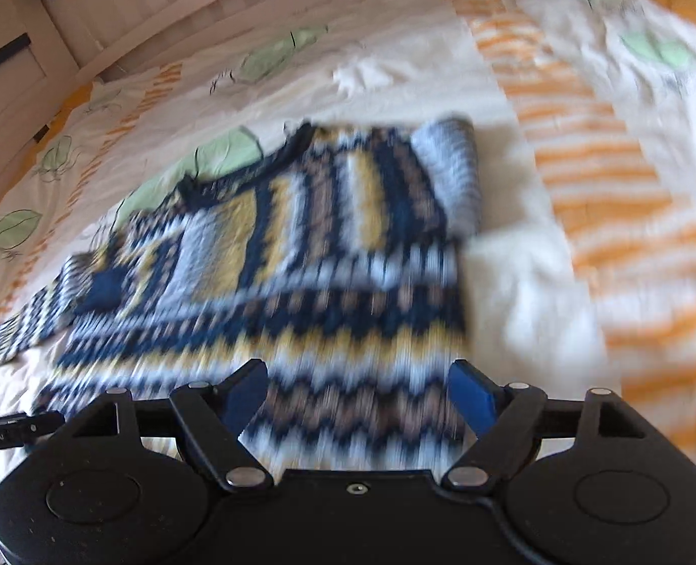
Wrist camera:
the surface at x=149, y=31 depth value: 935 mm
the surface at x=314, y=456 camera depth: 165 mm
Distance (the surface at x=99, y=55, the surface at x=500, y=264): 1516 mm
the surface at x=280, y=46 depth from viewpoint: 731 mm
